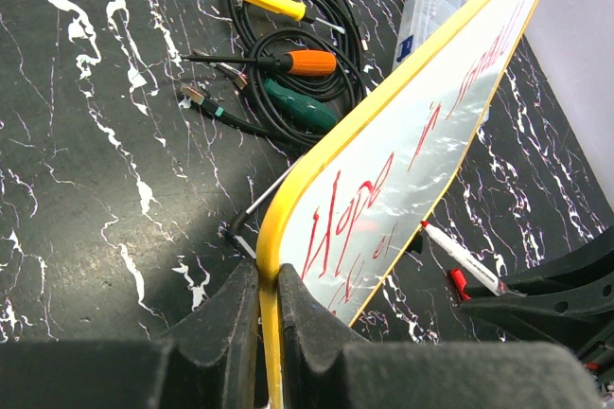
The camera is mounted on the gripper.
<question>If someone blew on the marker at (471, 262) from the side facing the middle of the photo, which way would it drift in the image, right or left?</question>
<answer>right</answer>
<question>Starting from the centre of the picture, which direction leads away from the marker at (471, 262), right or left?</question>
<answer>left</answer>
